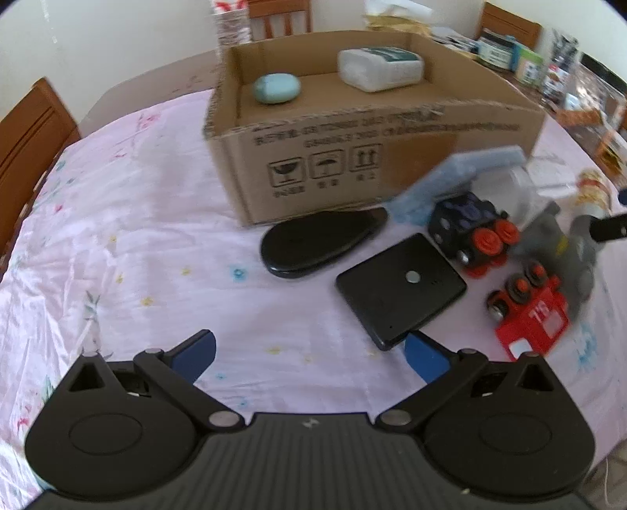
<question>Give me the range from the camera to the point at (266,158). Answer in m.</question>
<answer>0.152 meters</answer>
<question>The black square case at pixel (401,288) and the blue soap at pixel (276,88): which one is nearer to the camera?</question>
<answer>The black square case</answer>
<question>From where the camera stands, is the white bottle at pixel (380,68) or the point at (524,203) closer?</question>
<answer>The point at (524,203)</answer>
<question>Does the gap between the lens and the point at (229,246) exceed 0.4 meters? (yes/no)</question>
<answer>No</answer>
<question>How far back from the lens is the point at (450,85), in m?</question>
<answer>0.265 meters</answer>
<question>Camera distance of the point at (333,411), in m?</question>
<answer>0.133 meters</answer>
